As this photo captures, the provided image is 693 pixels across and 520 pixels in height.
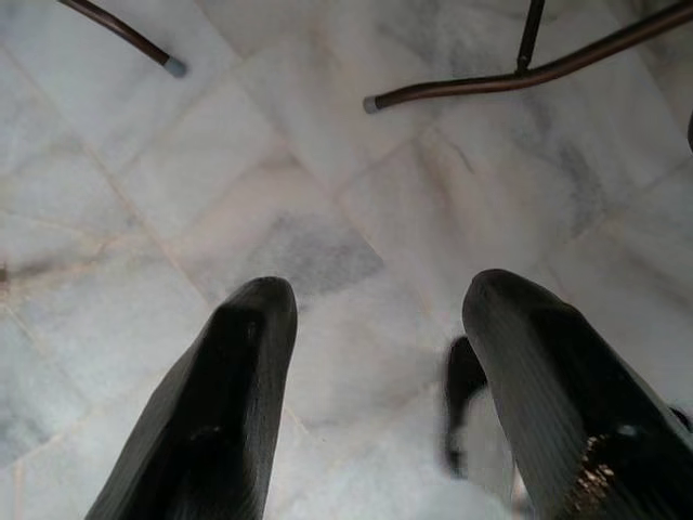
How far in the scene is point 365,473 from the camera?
25.06 inches

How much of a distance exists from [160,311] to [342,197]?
1.086 feet

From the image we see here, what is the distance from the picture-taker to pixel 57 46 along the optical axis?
30.20 inches

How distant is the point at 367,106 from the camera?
2.326 ft

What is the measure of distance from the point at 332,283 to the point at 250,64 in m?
0.397

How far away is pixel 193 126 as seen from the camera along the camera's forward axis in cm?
71.4

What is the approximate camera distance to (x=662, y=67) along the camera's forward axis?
31.83 inches

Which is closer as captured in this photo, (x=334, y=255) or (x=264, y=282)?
(x=264, y=282)

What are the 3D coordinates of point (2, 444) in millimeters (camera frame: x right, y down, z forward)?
(-515, 270, 650)

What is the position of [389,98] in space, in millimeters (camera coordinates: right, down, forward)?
(58, -250, 668)

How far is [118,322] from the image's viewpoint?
67.3cm

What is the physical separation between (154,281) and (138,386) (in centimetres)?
15.9

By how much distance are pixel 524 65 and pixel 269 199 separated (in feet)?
1.350

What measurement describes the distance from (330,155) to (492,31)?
367 mm

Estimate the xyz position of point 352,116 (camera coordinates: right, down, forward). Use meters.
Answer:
(0.003, -0.237, 0.716)

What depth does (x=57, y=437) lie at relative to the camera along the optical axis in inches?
25.64

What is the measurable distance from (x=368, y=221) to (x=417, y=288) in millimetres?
128

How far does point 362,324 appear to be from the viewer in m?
0.666

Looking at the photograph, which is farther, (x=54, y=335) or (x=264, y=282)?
(x=54, y=335)

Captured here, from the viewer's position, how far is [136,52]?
0.746 m
